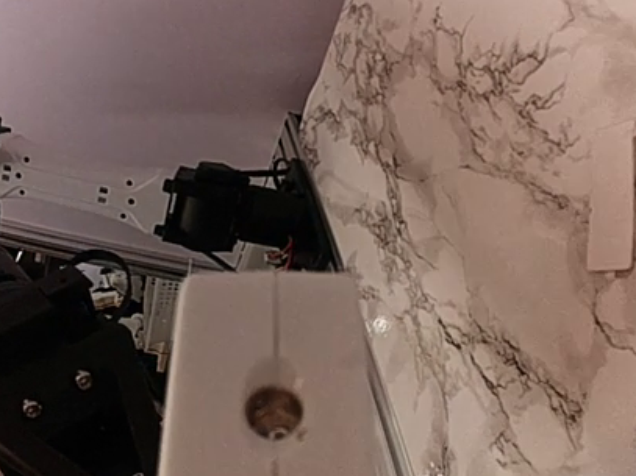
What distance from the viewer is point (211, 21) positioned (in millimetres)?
629

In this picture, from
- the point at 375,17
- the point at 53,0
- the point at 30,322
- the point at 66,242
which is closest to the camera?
the point at 30,322

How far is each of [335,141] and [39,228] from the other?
50.6 cm

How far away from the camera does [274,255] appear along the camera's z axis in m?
0.587

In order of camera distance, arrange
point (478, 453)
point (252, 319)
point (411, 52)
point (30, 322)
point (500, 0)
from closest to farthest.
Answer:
point (252, 319) → point (30, 322) → point (478, 453) → point (500, 0) → point (411, 52)

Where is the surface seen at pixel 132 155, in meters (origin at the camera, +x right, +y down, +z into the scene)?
(-0.260, -0.115, 0.717)

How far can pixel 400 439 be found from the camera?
0.317 metres

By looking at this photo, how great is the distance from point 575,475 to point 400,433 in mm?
146

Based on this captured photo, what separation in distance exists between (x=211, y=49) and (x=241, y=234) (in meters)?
0.263

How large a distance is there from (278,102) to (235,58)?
8.6cm

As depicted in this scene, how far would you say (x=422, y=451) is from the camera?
0.297 meters

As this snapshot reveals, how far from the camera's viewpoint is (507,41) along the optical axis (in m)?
0.291

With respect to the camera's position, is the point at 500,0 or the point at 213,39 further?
the point at 213,39

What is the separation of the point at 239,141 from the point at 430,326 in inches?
19.19

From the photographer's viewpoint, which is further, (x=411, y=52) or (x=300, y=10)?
(x=300, y=10)

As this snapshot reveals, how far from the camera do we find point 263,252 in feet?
2.325

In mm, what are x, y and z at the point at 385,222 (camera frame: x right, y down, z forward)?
(51, -12, 407)

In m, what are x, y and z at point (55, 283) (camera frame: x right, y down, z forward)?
(-0.096, 0.018, 0.181)

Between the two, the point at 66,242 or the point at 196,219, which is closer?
the point at 196,219

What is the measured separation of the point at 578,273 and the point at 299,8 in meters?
0.535

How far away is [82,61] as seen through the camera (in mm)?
628

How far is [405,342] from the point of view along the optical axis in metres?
0.347

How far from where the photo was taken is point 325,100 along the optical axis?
1.960 feet
